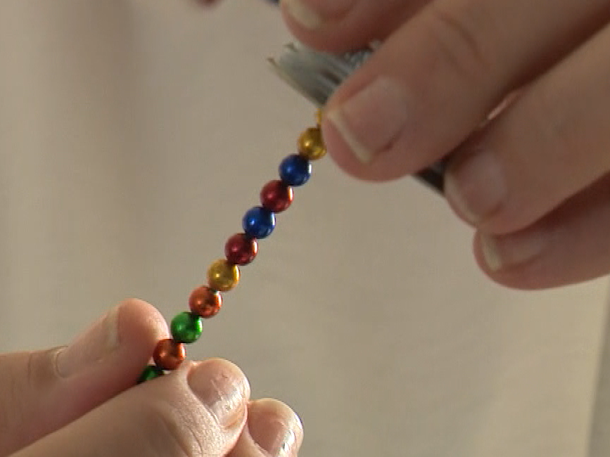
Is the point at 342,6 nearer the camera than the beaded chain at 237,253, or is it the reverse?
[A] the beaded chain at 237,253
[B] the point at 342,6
[B]
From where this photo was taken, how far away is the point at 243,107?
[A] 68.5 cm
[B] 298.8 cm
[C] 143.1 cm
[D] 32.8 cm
[D]
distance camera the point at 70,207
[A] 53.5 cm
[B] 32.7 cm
[B]
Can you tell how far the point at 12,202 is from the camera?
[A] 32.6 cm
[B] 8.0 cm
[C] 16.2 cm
[A]
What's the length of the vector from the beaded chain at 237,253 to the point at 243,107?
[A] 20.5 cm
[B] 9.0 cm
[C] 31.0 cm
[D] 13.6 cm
[B]
